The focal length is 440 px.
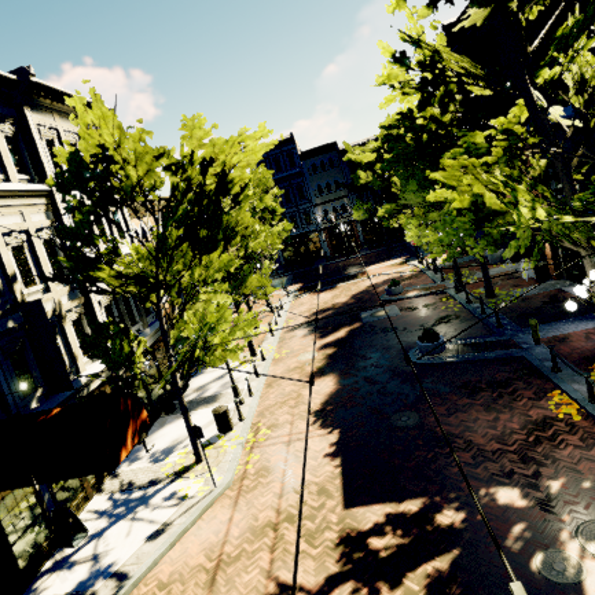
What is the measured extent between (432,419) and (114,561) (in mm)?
9594

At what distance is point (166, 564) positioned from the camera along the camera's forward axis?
35.5ft

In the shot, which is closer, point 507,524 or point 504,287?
point 507,524

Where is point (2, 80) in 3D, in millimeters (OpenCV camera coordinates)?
(-9808, -7220, 13195)

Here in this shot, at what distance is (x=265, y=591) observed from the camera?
9445mm

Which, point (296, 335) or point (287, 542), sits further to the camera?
point (296, 335)

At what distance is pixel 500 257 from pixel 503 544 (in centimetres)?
2183

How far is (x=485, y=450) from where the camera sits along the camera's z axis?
12.1 meters

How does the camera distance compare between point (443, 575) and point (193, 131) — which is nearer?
point (443, 575)

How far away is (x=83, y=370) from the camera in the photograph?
48.7 feet

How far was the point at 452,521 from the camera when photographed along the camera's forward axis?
1014 centimetres

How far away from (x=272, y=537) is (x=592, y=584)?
617 cm

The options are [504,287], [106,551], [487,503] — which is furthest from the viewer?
[504,287]

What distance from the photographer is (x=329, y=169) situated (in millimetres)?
47615

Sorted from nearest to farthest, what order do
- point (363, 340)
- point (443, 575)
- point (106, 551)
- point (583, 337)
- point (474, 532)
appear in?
point (443, 575), point (474, 532), point (106, 551), point (583, 337), point (363, 340)

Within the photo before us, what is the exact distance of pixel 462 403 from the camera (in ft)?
47.7

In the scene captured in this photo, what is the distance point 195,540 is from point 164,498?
7.65 ft

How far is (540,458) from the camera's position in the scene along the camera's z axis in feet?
37.4

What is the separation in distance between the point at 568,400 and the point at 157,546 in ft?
38.6

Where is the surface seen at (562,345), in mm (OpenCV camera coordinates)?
(8962, 1561, 16282)

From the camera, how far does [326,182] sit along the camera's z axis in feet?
162

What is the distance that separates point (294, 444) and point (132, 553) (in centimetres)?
557

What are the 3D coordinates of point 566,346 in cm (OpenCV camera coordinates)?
(899, 159, 1611)
